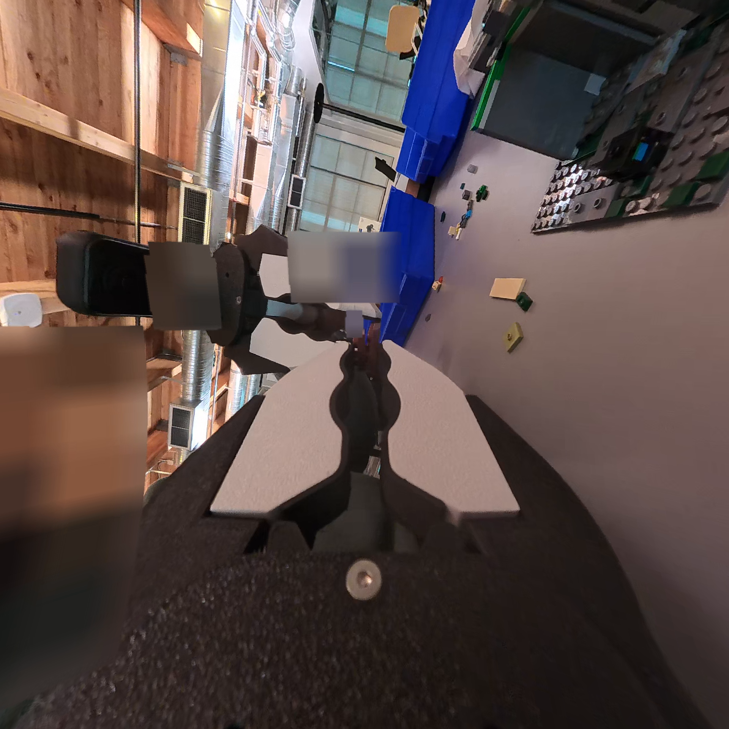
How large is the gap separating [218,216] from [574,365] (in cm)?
411.5

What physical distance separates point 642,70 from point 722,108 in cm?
7.1

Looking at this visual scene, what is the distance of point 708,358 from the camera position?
0.102 m

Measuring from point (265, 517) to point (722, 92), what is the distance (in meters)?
0.206

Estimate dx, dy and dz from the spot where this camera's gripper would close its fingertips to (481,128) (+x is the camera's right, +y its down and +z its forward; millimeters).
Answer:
(71, -135, 42)

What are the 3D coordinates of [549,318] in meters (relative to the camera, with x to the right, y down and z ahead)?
(0.114, -0.028, 0.188)

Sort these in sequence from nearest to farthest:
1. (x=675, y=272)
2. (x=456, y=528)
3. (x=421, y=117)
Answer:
1. (x=456, y=528)
2. (x=675, y=272)
3. (x=421, y=117)

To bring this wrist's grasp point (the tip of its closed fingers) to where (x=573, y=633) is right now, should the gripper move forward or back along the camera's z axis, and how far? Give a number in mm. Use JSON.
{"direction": "back", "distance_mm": 100}

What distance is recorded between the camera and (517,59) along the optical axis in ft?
0.569

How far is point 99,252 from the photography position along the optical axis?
0.161 m

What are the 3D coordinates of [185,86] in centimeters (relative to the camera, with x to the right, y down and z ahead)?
(-205.1, -318.0, 349.7)

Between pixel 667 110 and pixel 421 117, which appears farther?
pixel 421 117

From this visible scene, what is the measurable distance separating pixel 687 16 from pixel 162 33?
15.831 ft

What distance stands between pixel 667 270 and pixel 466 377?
173 millimetres

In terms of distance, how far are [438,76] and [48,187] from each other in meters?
3.441

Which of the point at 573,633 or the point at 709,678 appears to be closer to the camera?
the point at 573,633

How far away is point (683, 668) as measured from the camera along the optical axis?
0.293 feet

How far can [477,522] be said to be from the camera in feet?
0.203

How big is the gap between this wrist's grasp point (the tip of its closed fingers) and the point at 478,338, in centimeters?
17.5

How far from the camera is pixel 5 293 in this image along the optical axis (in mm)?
2095

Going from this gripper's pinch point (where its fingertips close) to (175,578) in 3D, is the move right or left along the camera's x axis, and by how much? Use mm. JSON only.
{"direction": "left", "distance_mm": 33}

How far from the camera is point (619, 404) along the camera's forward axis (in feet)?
0.423

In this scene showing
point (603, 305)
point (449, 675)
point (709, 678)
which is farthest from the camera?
point (603, 305)

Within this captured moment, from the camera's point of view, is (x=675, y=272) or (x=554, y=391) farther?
(x=554, y=391)

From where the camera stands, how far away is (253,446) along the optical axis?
0.255 ft

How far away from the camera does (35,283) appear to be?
2385mm

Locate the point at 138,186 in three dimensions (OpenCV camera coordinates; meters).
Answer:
(-1.975, -1.551, 2.667)
